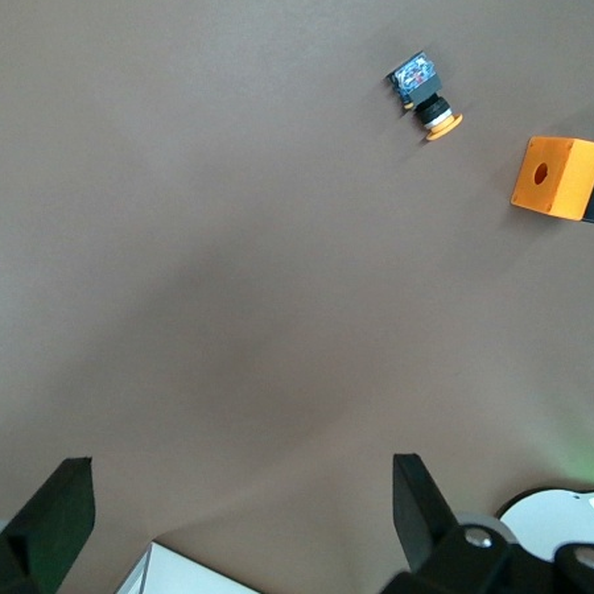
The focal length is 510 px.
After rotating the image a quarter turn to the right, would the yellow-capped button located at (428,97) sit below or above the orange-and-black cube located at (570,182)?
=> above
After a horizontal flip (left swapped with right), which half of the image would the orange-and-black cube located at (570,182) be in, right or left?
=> left
